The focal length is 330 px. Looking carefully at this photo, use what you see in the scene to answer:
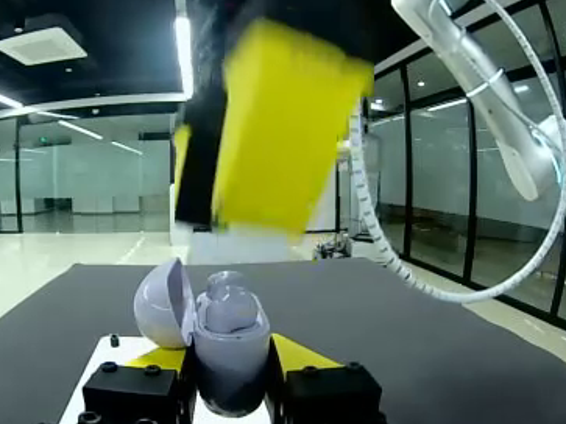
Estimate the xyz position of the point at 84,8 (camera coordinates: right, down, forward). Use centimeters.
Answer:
(-193.1, -210.3, 241.0)

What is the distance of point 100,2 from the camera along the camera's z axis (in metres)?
2.40

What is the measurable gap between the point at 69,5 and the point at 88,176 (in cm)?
287.0

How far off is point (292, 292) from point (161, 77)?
491.6 cm

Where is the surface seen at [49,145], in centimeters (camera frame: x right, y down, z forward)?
(-380.4, -112.0, 432.9)

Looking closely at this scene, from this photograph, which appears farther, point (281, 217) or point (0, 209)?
point (0, 209)

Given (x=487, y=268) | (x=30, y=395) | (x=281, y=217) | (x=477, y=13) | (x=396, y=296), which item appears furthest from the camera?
(x=487, y=268)

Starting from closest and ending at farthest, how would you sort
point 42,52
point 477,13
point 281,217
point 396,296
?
1. point 281,217
2. point 396,296
3. point 477,13
4. point 42,52

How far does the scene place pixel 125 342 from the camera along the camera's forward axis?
303mm

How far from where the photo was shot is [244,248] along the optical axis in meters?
2.58

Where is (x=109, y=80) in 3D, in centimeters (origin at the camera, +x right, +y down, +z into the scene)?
(-263.8, -208.5, 430.9)

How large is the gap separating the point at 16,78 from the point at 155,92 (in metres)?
2.38

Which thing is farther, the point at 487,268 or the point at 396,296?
the point at 487,268

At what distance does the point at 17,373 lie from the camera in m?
0.21

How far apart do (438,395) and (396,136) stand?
13.279ft

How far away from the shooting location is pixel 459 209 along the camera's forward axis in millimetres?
2834

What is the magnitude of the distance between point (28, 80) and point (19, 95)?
69.6 cm

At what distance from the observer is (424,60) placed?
3071 millimetres

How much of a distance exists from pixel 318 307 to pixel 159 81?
5144 millimetres

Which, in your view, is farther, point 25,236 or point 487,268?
point 25,236

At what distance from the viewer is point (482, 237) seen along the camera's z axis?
8.318ft

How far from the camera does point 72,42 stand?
2705 millimetres

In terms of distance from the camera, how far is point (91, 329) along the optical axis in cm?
33.6
